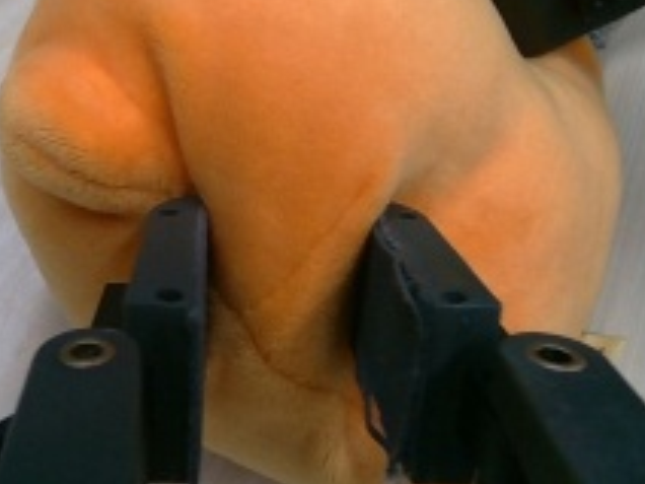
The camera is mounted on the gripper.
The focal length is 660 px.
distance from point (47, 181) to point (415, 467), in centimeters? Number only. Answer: 6.4
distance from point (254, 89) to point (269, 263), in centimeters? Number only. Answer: 2.4
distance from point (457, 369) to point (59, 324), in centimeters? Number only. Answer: 11.6
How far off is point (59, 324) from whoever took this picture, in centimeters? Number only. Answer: 16.0
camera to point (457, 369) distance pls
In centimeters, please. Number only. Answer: 7.7
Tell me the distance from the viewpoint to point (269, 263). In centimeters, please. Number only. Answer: 9.2
